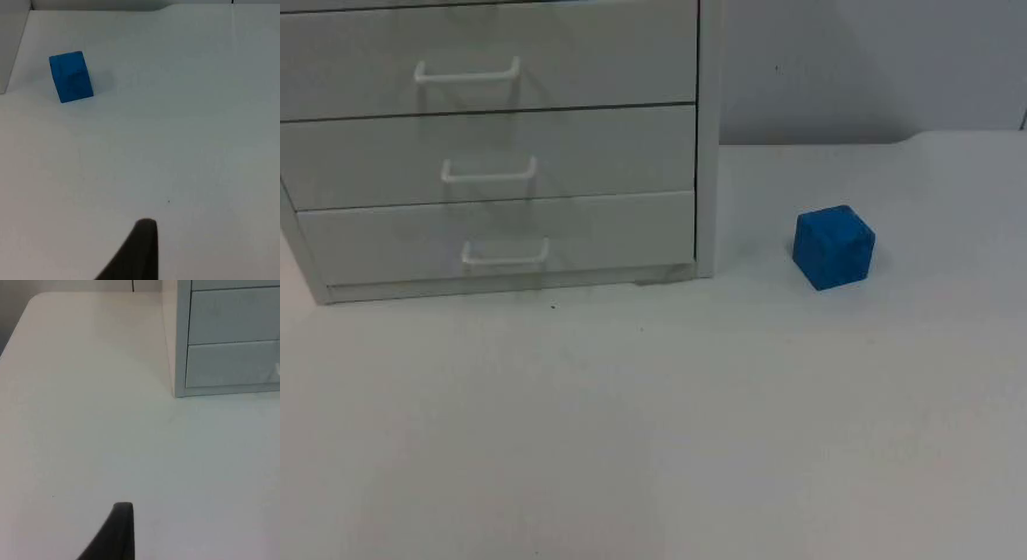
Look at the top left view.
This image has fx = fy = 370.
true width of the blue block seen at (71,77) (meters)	0.049
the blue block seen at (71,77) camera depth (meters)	0.522
